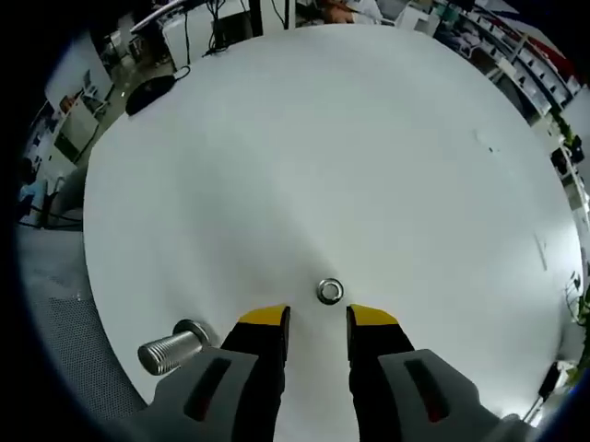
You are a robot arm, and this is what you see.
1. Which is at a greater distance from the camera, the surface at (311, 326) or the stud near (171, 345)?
The surface at (311, 326) is more distant.
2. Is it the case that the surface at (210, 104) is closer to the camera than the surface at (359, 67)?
Yes.
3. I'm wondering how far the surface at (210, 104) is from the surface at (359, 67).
It comes to 23cm.
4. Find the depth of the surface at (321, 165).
That's 17cm.
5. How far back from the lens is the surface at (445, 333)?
It's roughly 12cm from the lens.
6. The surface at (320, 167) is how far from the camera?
17cm or so.
